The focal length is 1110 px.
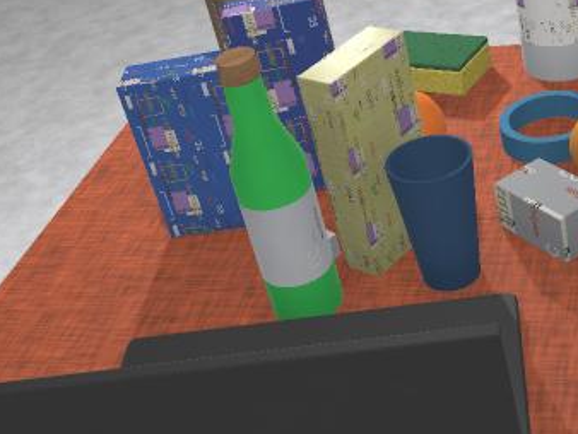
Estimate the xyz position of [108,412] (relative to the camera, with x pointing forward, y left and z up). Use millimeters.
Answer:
(606, 98, -107)

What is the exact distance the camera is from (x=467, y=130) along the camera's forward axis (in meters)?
1.090

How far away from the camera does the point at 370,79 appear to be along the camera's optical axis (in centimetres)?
86.0

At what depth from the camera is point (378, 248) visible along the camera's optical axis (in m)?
0.920

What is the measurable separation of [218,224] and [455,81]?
0.296 m

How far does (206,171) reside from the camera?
1012mm

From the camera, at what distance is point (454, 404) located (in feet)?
1.919

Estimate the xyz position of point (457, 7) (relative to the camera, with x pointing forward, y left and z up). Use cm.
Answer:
(287.4, -43.8, 54.5)

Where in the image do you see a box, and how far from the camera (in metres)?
[553, 209], 0.874 metres

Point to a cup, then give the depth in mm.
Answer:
(438, 207), 837 mm

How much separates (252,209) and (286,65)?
0.643 feet

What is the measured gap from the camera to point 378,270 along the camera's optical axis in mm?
927

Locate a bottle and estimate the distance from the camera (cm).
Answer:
(277,197), 83.4 cm

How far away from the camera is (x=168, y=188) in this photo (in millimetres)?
1027

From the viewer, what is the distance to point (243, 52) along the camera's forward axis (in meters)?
0.805
